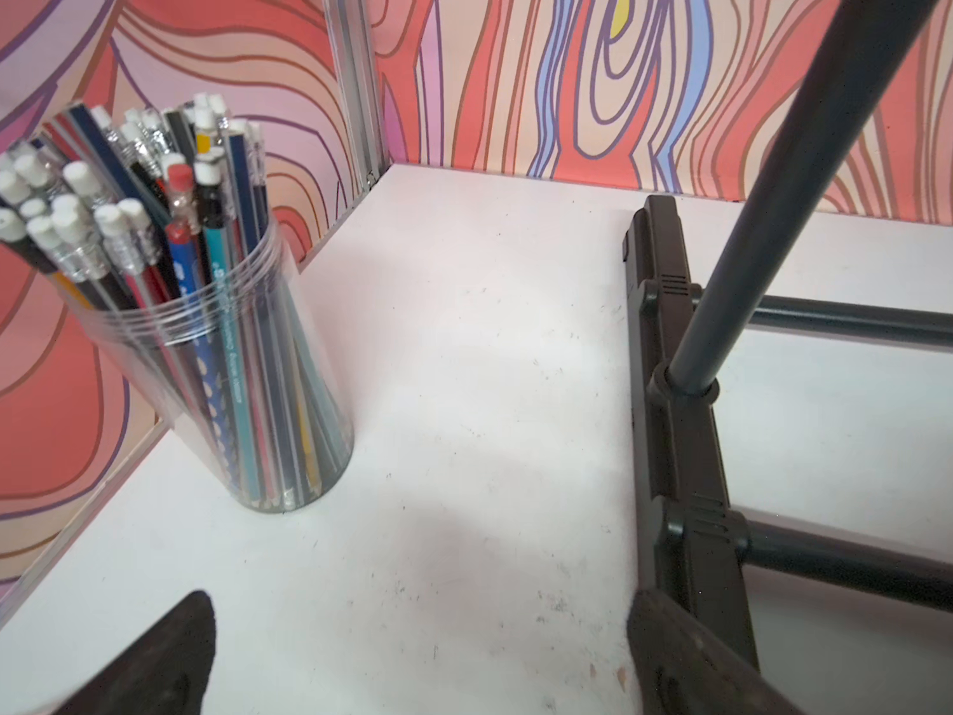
Operator: Before grasping the pencil cup, should you move the gripper right? Yes or no?
Robot: no
